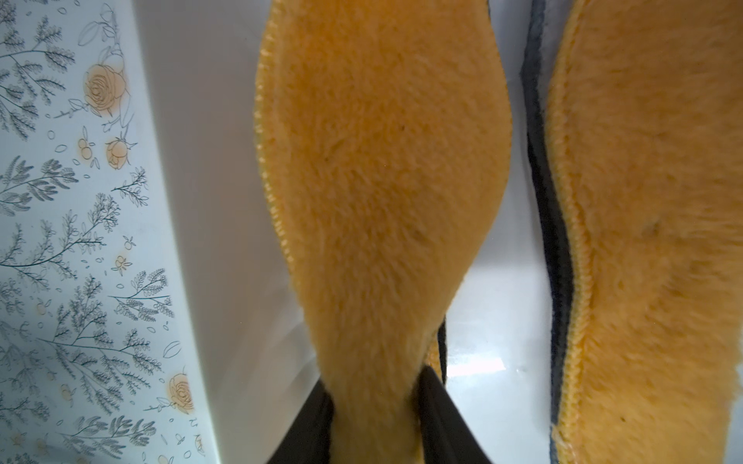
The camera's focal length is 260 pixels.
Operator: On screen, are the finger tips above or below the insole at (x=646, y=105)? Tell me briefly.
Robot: The finger tips appear below the insole at (x=646, y=105) in the picture.
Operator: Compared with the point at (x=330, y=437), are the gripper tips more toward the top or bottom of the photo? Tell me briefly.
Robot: The gripper tips are nearer the top of the photo than the point at (x=330, y=437).
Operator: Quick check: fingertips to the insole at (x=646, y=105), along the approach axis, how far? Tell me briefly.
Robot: 3.7 centimeters forward.
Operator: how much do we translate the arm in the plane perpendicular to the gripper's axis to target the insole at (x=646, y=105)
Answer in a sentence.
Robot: Move 9.3 centimeters right and 8.5 centimeters up to align with the insole at (x=646, y=105).
